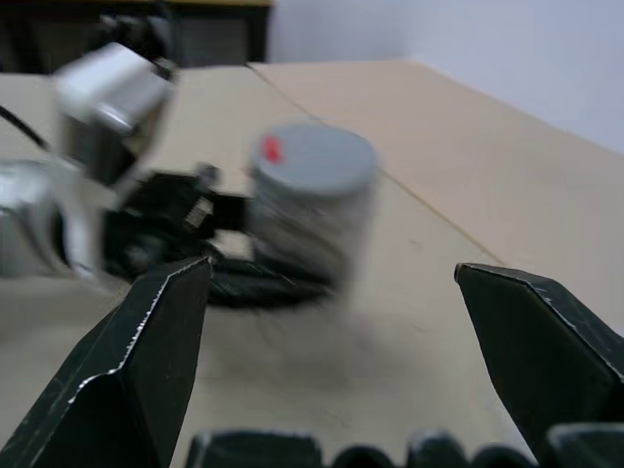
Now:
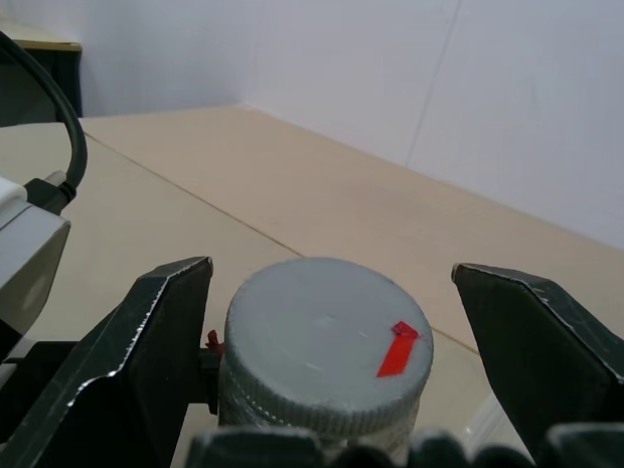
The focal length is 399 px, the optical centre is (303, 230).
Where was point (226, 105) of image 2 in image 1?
[395, 54]
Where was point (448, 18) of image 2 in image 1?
out of view
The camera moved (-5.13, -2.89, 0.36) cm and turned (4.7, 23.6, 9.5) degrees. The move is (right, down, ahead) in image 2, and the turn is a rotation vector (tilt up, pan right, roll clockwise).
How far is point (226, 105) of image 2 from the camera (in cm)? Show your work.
Same point in image 1: (395, 54)
Lens distortion: small
Without the rotation = (395, 54) rotated by (-4.7, -23.6, -9.5) degrees = (202, 92)
Shift in x = 202 − 226 = -24 px
Pixels from centre = 202 − 303 = -101 px
Depth = (focal length × move right − pixels from centre × move ahead) ÷ shift = (399 × (-5.13) − (-101) × 0.36) ÷ (-24) = (-2046.87 − (-36.36)) ÷ (-24) = -2010.51 ÷ (-24) = 83.8 cm
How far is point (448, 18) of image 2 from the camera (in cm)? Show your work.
Same point in image 1: out of view, so can't triangulate
Estimated depth ≈ 59.1 cm
